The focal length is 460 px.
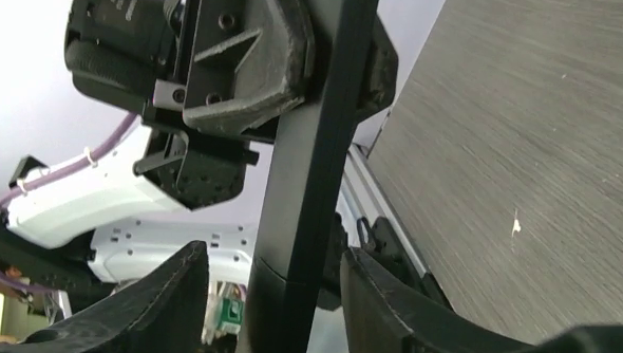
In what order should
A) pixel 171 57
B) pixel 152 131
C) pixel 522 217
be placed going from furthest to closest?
pixel 522 217, pixel 152 131, pixel 171 57

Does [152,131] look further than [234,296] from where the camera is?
No

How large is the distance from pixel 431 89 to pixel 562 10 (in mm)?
189

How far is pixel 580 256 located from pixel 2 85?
0.745 m

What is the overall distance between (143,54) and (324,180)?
0.178 m

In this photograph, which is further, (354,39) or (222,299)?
(222,299)

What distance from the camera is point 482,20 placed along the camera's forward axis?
1.713ft

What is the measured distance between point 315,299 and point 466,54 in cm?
48.6

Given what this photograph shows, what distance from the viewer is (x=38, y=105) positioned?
670 mm

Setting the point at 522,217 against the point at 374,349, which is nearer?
the point at 374,349

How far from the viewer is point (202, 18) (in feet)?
0.551

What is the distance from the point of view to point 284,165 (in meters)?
0.121

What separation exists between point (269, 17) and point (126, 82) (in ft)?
0.520

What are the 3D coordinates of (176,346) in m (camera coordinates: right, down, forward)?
(-0.029, 0.037, 0.096)

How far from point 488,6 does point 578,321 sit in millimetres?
351

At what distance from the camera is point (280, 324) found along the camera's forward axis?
109 mm

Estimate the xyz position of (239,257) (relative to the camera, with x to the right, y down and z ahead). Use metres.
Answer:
(-0.073, 0.081, 0.450)

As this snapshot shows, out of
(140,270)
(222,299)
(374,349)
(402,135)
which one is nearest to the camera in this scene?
(374,349)

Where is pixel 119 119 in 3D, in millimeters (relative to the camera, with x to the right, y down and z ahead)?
(-295, -87, 687)

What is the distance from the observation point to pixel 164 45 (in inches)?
9.64

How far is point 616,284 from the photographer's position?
0.965 feet

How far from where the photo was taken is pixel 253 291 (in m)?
0.129

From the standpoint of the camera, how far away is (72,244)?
17.05 inches
